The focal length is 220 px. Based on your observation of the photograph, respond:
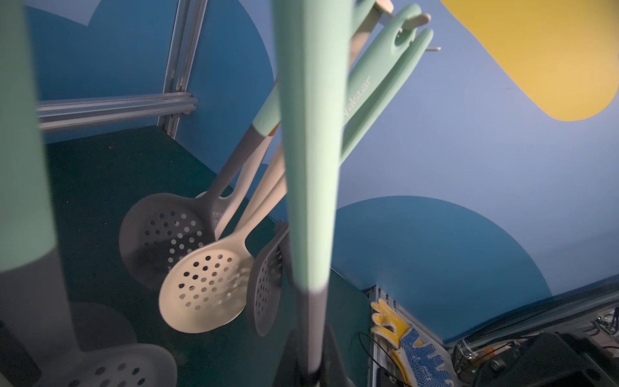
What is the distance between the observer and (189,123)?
0.553 m

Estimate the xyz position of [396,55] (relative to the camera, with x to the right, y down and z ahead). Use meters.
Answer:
(0.055, -0.087, 0.129)

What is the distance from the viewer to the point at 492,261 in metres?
0.514

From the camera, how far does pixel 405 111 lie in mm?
418

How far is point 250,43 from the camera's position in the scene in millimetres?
434

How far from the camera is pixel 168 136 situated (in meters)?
0.516

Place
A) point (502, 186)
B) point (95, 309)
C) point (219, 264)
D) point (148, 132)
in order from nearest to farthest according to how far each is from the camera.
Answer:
point (219, 264) < point (95, 309) < point (502, 186) < point (148, 132)

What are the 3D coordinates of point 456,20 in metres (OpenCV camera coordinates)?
(0.238, -0.279, 0.340)

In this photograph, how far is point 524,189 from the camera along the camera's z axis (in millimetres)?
426

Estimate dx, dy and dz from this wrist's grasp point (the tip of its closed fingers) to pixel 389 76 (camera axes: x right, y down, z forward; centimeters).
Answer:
(5.5, -13.2, 4.6)

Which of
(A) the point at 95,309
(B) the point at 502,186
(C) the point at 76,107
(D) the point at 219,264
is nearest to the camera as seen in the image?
(D) the point at 219,264

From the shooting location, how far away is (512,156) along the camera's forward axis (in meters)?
0.405

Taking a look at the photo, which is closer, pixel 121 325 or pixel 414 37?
pixel 414 37

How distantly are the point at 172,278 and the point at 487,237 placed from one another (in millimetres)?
610

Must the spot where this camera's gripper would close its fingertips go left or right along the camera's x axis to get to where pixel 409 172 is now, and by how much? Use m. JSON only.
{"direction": "right", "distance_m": 0.227}

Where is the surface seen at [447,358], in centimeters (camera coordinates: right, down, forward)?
(42.1, 40.9, 63.8)

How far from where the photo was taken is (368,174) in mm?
498

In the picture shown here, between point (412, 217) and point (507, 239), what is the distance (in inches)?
7.90

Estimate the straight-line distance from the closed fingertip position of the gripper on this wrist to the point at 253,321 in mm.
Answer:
160

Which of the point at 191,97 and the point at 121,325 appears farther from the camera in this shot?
the point at 191,97

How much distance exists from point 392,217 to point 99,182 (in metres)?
0.587

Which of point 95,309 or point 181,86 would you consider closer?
point 95,309

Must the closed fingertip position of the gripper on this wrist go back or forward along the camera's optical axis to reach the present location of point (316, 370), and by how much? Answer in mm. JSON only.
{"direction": "back", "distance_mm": 27}

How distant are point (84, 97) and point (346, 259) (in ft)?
2.091

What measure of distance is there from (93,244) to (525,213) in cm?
77.0

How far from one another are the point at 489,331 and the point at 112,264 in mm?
864

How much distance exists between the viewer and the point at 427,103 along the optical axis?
1.318 ft
